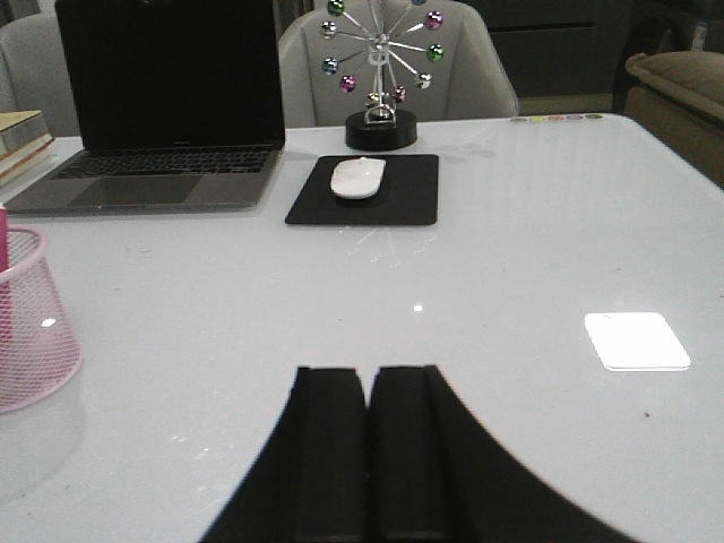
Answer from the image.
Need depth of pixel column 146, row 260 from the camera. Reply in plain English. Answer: It's about 54.7 centimetres away.
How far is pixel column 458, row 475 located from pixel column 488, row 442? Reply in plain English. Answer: That's roughly 1.1 centimetres.
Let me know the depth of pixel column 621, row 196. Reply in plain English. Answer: That's 61.1 centimetres.
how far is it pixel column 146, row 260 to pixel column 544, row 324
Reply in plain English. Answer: About 37.2 centimetres apart.
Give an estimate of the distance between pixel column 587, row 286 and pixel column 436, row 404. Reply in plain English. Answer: About 40.8 centimetres, straight-line.
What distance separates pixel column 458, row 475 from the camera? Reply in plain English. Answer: It's roughly 8.0 centimetres from the lens.
